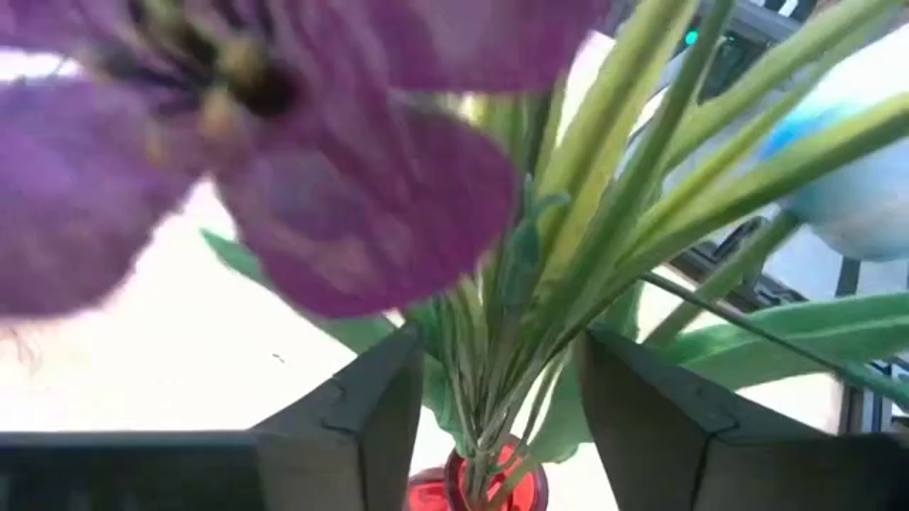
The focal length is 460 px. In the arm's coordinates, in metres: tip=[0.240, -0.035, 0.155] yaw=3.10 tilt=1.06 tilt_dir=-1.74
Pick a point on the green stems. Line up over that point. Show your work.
Green stems: at (490, 361)
Going straight down, the gripper lands at: (500, 335)
Offset right in the image ≈ -0.002 m
Offset up in the image ≈ -0.006 m
Image right, in the arm's axes = (cos(yaw), sin(yaw)) = (cos(3.10), sin(3.10)) = (-0.999, 0.042)
Image up, in the arm's axes = (-sin(yaw), cos(yaw)) = (-0.042, -0.999)
Move = offset right × image right + offset up × image up = -0.002 × (-0.999, 0.042) + (-0.006) × (-0.042, -0.999) = (0.002, 0.006) m
Target = tip + move = (0.240, -0.035) + (0.002, 0.006) = (0.242, -0.029) m
Distance to move = √(0.002² + 0.006²) = 0.006 m
Lined up to begin with (within 0.02 m)? 0.006 < 0.02, so yes
